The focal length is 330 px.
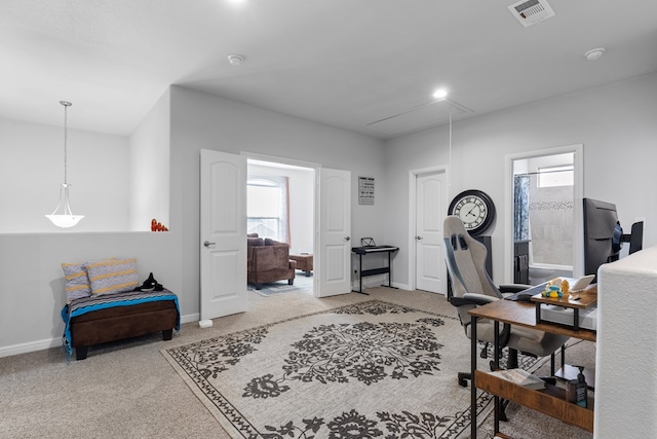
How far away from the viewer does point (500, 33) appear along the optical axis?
2.67 m

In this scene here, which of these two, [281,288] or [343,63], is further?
[281,288]

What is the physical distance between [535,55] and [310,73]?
2.13 m

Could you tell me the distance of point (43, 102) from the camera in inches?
166

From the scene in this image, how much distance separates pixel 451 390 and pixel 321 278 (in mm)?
2955

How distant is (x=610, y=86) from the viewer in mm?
3607

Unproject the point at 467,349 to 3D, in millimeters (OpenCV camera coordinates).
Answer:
(1243, 1156, 2926)

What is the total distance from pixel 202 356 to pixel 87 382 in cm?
80

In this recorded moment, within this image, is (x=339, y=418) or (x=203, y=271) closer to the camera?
(x=339, y=418)

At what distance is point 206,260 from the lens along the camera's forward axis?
3869mm

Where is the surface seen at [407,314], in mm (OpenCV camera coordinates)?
(983, 1182, 4098)

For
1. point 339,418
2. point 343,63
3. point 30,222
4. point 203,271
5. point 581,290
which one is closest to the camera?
point 581,290

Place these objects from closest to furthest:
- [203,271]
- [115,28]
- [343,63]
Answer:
[115,28] → [343,63] → [203,271]

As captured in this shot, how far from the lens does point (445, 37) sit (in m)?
2.73

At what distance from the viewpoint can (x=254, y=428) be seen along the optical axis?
6.05 feet

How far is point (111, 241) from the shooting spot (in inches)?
135

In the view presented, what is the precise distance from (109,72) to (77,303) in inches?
91.7

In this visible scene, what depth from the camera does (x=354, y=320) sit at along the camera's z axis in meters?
3.86

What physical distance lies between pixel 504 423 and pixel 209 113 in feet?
13.3

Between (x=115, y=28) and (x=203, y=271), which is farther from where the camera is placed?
(x=203, y=271)

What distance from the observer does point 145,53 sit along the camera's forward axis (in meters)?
3.01

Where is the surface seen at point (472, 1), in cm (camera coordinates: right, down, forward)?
(101, -152, 229)

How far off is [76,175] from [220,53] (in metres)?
3.98
